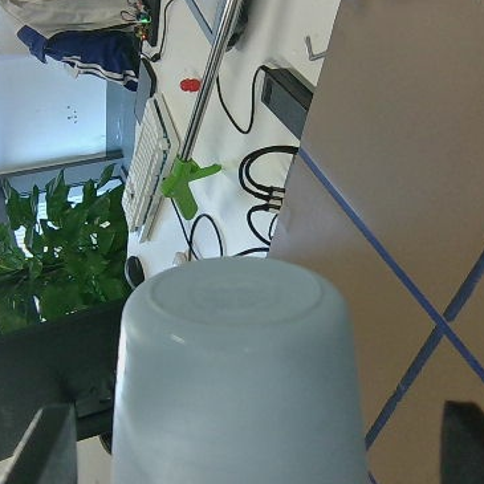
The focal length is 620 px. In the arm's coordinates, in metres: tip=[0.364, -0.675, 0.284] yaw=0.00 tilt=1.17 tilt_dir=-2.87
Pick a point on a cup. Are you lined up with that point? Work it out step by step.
Cup: at (239, 383)
Going straight down, the gripper lands at: (253, 419)
Offset right in the picture ≈ 0.013 m (measured parallel to the ground, though from here the point appears left of the landing spot)
Offset up in the picture ≈ 0.024 m
Picture right, in the arm's axes = (cos(yaw), sin(yaw)) = (cos(0.00), sin(0.00)) = (1.000, 0.000)
Picture up, in the arm's axes = (-sin(yaw), cos(yaw)) = (0.000, 1.000)
Move = offset right × picture right + offset up × picture up = 0.013 × (1.000, 0.000) + 0.024 × (0.000, 1.000) = (0.013, 0.024) m
Target = tip + move = (0.364, -0.675) + (0.013, 0.024) = (0.377, -0.651) m
Length of the move = √(0.013² + 0.024²) = 0.027 m
Lined up (within 0.02 m)? 0.027 ≥ 0.02, so no
